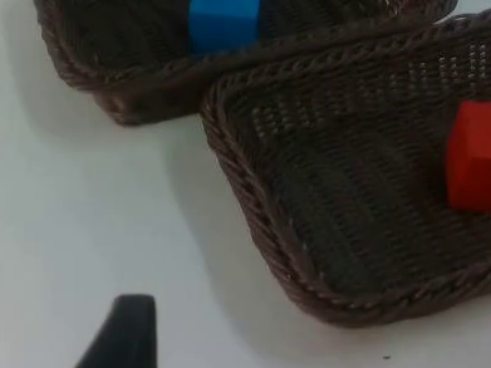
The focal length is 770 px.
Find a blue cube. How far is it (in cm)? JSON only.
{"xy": [224, 4], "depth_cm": 55.1}
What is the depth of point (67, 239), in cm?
49.7
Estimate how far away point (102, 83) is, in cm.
49.7
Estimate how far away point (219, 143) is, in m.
0.469
